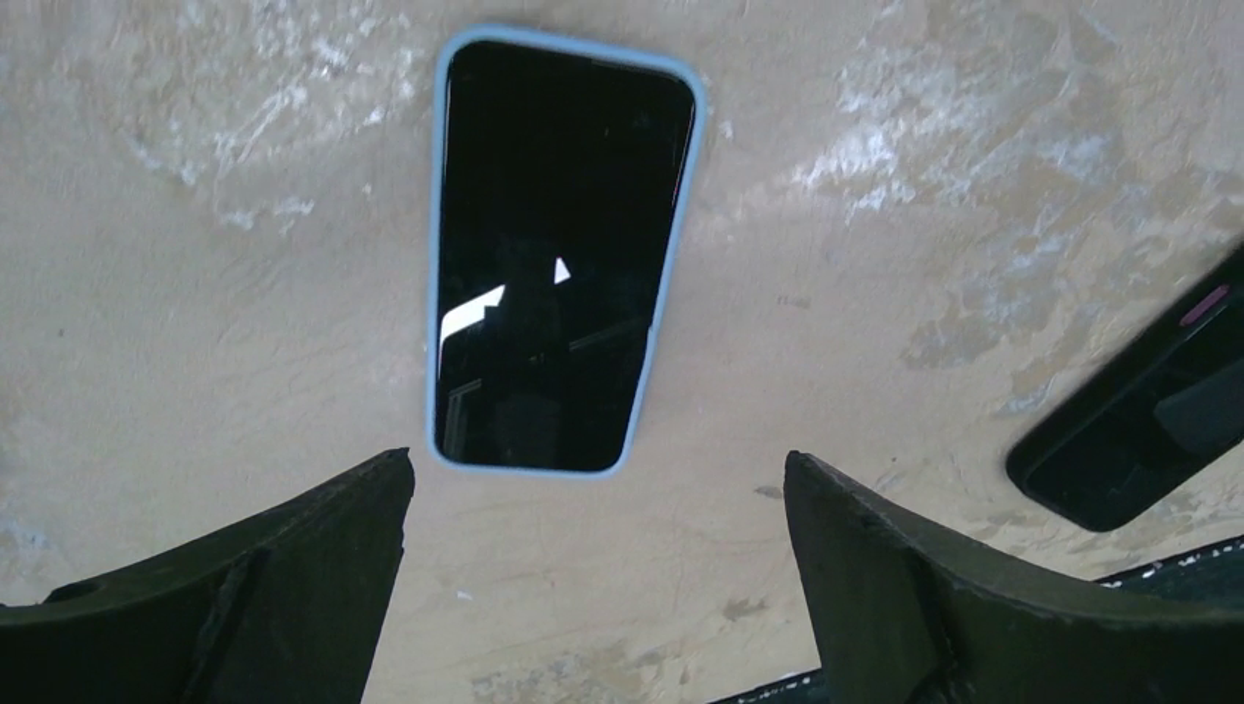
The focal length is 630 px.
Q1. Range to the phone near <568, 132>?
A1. About 17.7 cm.

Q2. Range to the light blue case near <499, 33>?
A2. About 16.2 cm.

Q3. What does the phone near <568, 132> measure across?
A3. It's about 7.4 cm across.

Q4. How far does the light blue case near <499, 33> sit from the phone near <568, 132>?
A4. I get 3.0 cm.

